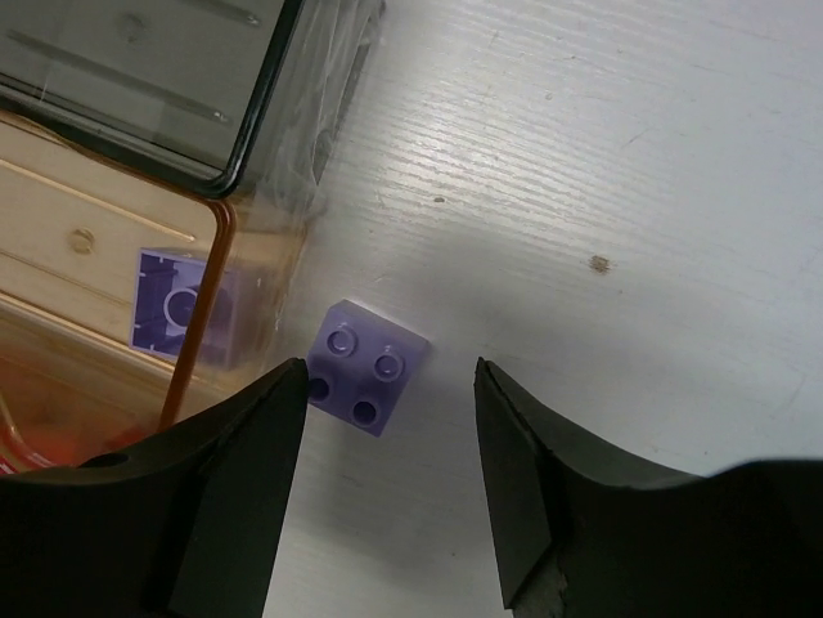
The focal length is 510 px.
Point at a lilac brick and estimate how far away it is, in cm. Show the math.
Location: (364, 357)
Endpoints: (335, 414), (384, 318)
Span in the image = sqrt((384 - 335)^2 + (414 - 318)^2) = 108 px
True span ≈ 3.5 cm
Distance = focal length * true span / span in the image = 510 * 3.5 / 108 = 16.5 cm
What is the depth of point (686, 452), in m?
0.168
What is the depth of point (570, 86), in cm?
15.5
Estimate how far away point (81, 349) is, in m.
0.183
